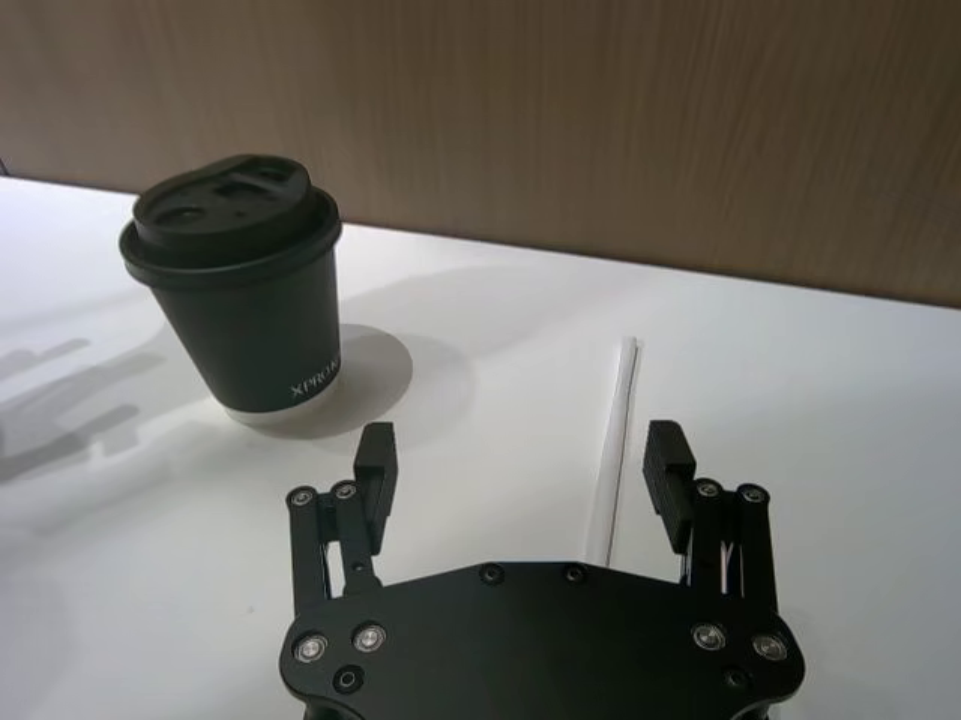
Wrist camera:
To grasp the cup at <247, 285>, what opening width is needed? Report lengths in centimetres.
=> ~8.3 centimetres
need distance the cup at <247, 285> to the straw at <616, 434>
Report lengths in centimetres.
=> ~18.1 centimetres
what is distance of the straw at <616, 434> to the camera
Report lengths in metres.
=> ~0.290 metres
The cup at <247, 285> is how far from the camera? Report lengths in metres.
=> ~0.229 metres
